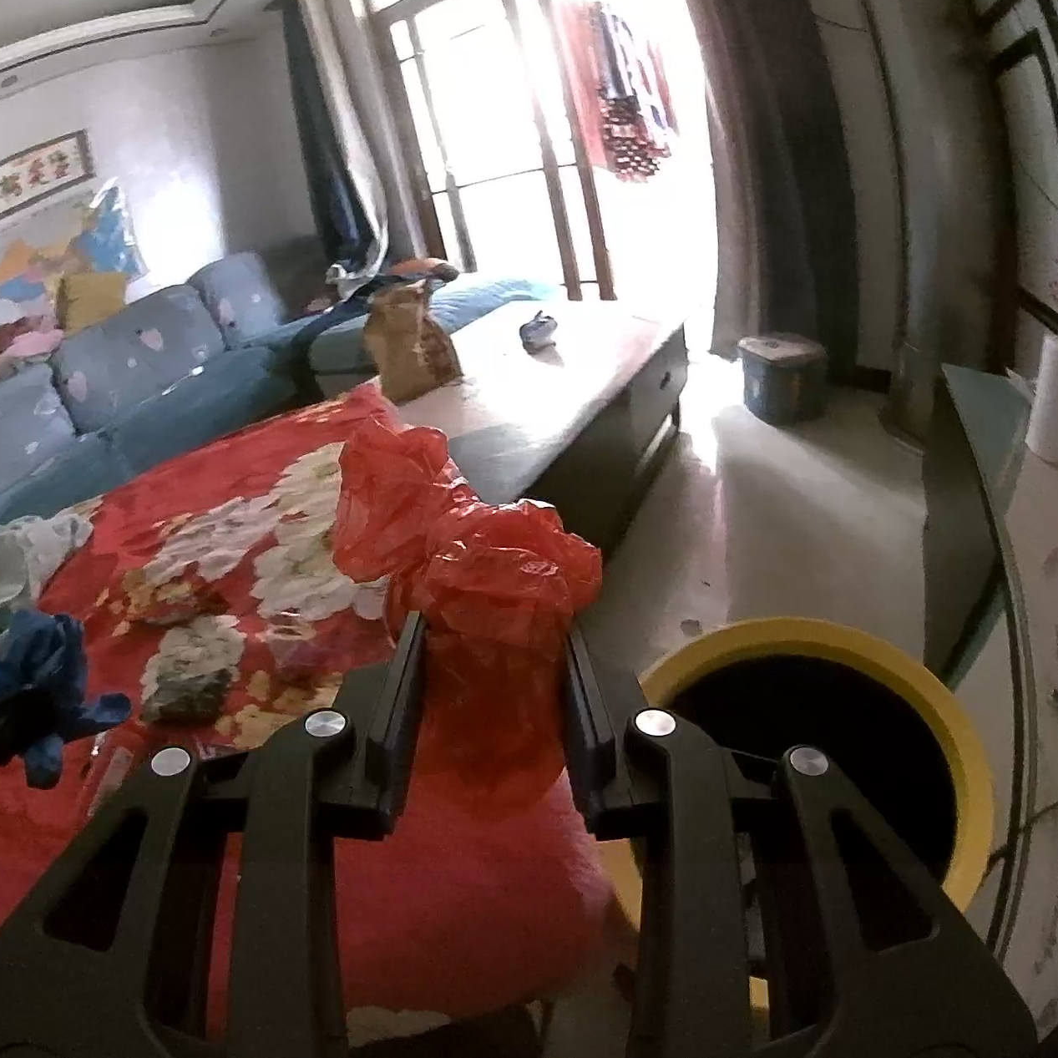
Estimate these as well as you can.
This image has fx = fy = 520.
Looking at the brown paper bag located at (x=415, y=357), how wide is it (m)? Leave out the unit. 0.164
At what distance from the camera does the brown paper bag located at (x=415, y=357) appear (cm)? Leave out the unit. 107.3
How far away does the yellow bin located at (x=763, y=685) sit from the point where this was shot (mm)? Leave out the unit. 310
